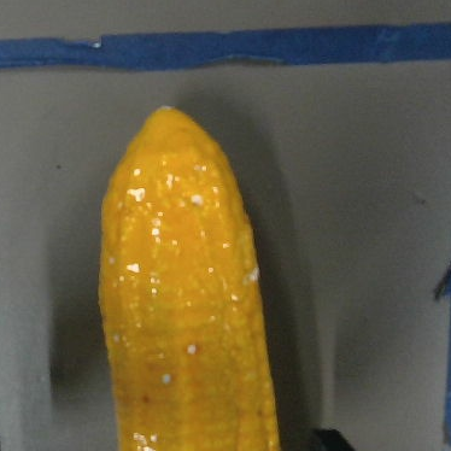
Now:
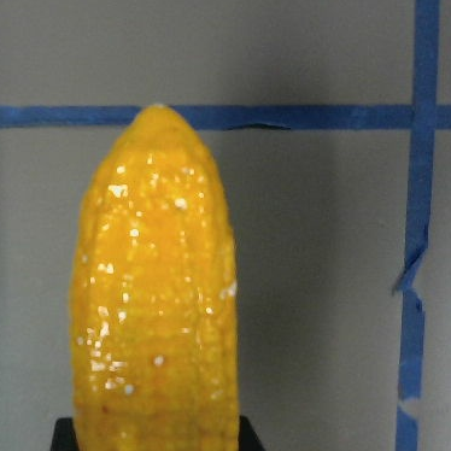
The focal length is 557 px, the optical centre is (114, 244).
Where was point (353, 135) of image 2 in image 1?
[381, 71]
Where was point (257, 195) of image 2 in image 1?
[241, 164]
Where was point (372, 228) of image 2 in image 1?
[407, 206]
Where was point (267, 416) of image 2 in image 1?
out of view
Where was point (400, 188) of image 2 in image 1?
[449, 147]
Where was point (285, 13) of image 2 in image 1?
out of view
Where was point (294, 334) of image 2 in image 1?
[299, 359]
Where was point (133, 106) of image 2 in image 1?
[54, 37]
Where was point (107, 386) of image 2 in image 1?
moved
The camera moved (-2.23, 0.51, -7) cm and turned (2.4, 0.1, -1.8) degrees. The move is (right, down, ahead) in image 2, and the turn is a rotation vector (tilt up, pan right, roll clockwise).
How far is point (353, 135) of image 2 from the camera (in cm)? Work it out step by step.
In image 1: (381, 71)
Lens distortion: small
Corrected for the turn = (381, 71) rotated by (-2.4, -0.1, 1.8) degrees = (382, 105)
Disparity in y = 105 − 135 = -30 px
Pixels from centre = 105 − 244 = -139 px
Depth = (focal length × move down − pixels from centre × move ahead) ÷ disparity = (557 × 0.51 − (-139) × (-7)) ÷ (-30) = (284.07 − 973) ÷ (-30) = -688.93 ÷ (-30) = 23.0 cm
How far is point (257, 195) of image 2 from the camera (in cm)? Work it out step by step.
In image 1: (241, 164)
Lens distortion: small
Corrected for the turn = (241, 164) rotated by (-2.4, -0.1, 1.8) degrees = (241, 192)
Disparity in x = 241 − 257 = -16 px
Pixels from centre = 241 − 114 = 127 px
Depth = (focal length × move right − pixels from centre × move ahead) ÷ disparity = (557 × (-2.23) − 127 × (-7)) ÷ (-16) = (-1242.11 − (-889)) ÷ (-16) = -353.11 ÷ (-16) = 22.1 cm
